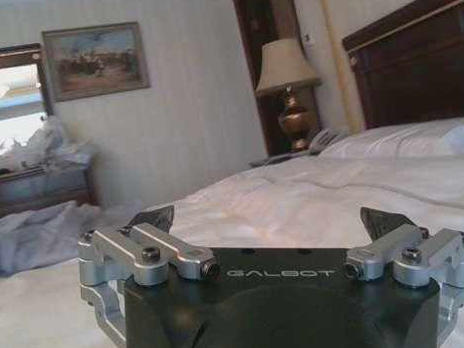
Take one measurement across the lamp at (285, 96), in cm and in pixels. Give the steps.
True size ~ 57.5 cm
Edge pixels: (281, 128), (294, 39)
Apparent size = sqrt((294 - 281)**2 + (128 - 39)**2) = 90 px
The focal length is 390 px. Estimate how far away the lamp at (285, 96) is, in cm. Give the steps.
Depth = focal length * true size / apparent size = 390 * 57.5 / 90 = 249.2 cm
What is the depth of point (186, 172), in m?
3.606
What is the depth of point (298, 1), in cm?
267.6
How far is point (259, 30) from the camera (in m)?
3.794
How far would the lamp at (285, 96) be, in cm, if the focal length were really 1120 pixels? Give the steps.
Depth = focal length * true size / apparent size = 1120 * 57.5 / 90 = 715.6 cm
